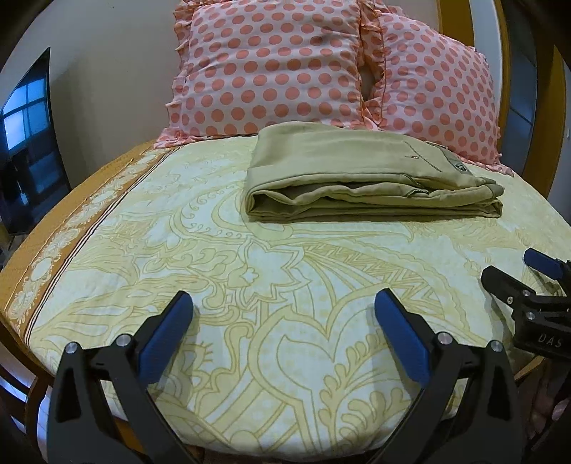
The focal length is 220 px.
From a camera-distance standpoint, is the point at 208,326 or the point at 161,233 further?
the point at 161,233

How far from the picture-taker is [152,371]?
61mm

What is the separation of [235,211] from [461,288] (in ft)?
0.644

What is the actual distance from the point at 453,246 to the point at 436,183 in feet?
0.224

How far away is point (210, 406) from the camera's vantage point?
7.3 cm

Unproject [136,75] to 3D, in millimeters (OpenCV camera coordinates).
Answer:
(-453, -484, 420)

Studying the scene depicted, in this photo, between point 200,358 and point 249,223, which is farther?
point 249,223

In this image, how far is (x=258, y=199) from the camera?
0.592 feet

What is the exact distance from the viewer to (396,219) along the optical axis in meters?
0.183

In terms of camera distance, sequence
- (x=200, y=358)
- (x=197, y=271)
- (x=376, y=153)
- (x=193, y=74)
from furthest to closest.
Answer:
(x=193, y=74)
(x=376, y=153)
(x=197, y=271)
(x=200, y=358)

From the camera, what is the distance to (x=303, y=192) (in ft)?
0.564

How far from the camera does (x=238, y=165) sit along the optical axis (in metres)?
0.282

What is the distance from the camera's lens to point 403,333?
0.254 feet

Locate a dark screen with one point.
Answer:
(29, 143)

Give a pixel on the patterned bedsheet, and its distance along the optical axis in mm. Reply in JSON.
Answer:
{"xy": [250, 286], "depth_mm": 129}

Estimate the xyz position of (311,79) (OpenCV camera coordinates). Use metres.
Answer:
(0.055, -0.322, 0.374)

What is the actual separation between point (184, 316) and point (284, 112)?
42.0 centimetres

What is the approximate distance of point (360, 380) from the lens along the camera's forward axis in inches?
3.27

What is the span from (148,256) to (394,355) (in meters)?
0.179
